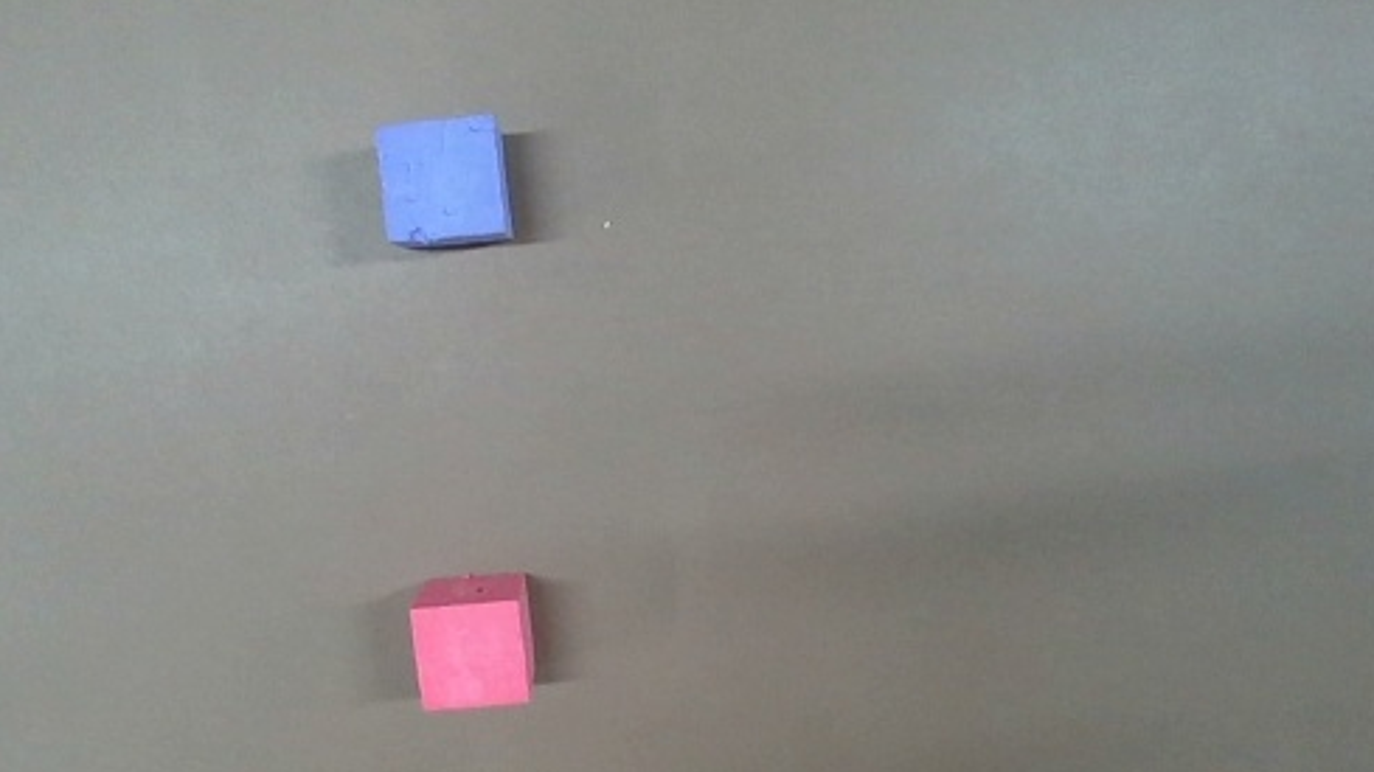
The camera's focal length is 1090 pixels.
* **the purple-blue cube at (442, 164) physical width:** 6.1 cm.
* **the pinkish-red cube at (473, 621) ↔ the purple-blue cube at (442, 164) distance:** 24.0 cm.
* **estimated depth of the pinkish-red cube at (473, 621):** 58.9 cm.
